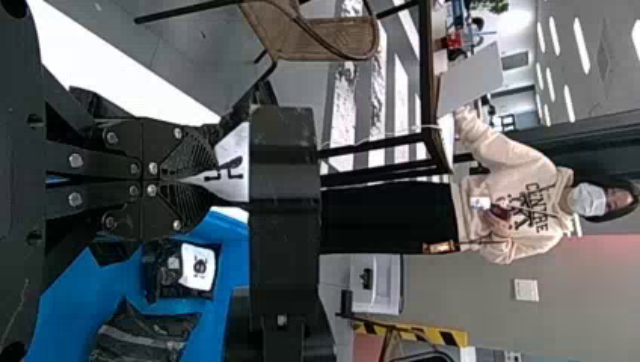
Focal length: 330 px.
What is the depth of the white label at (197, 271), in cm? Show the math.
Actual size ≈ 5.3 cm
Endpoints: (196, 288), (199, 247)
Size in pixels = √((199 - 196)² + (288 - 247)²) = 41 px
Depth = focal length · actual size / size in pixels = 330 · 5.3 / 41 = 42.7 cm
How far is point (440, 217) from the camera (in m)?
1.55
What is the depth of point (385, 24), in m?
4.25
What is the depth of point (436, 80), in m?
1.34
